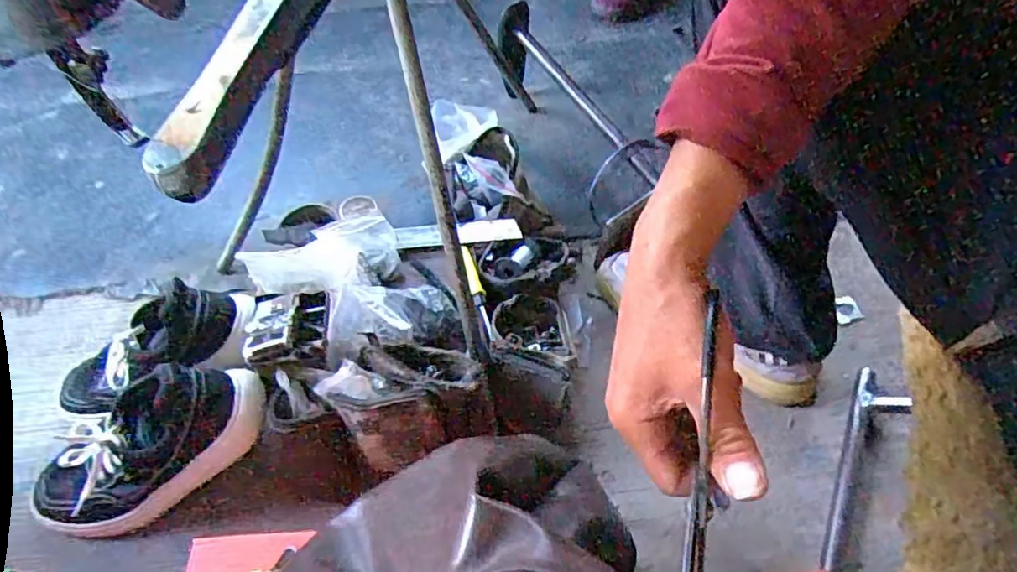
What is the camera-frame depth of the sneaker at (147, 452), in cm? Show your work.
Edges: (43, 525), (254, 372)
Actual size across the view ≈ 25.1 cm
Size in the image = √((254 − 43)² + (525 − 372)²) = 261 px
Focal length ≈ 580 px
Distance = focal length × actual size ÷ size in the image = 580 × 25.1 ÷ 261 = 55.8 cm
